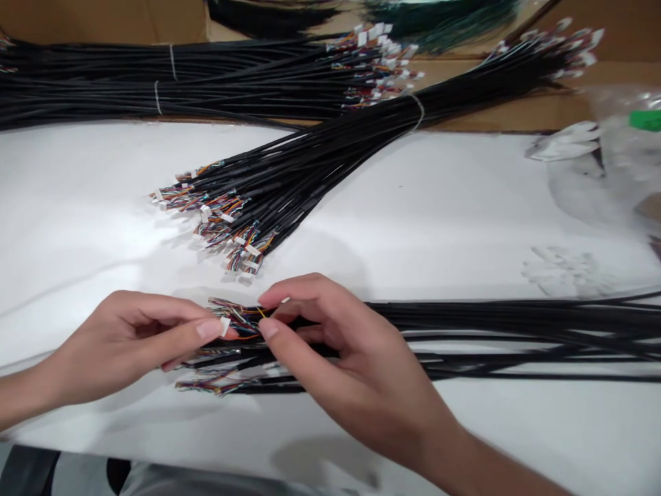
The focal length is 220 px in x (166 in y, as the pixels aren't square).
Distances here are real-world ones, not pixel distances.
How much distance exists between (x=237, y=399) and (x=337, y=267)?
0.168 m

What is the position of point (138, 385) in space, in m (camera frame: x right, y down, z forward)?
(-0.141, 0.149, 0.129)

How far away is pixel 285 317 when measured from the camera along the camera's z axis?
0.510 feet

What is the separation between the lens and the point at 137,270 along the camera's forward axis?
15.3cm

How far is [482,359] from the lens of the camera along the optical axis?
0.816ft

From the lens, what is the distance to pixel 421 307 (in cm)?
23.2

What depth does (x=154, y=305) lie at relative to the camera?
0.327ft

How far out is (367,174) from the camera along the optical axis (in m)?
0.298

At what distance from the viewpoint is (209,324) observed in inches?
4.35

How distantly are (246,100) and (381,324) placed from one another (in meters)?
0.317

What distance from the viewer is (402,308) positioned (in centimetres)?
22.6

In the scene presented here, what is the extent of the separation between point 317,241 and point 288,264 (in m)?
0.044

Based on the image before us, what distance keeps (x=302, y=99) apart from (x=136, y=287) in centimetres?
33.2

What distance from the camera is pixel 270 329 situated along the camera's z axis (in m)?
0.126

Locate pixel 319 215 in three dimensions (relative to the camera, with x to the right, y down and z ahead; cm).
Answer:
(-1.2, -4.4, 24.8)

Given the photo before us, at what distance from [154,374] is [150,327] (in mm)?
80

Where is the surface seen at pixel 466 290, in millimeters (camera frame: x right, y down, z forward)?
(110, 51, 277)
